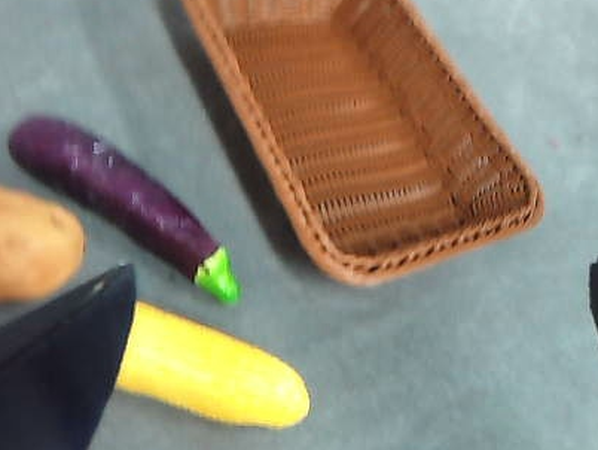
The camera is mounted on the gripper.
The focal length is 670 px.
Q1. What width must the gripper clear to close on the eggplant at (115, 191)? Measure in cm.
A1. 3.6cm

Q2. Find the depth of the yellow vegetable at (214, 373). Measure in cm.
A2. About 35.0cm.

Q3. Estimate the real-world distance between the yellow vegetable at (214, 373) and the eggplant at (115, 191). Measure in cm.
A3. I'd say 12.5cm.

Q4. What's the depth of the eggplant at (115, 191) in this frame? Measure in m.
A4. Roughly 0.400m from the viewpoint.

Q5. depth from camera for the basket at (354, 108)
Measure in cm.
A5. Looks like 56.3cm.

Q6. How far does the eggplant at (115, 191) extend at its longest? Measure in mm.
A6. I make the eggplant at (115, 191) about 153mm.

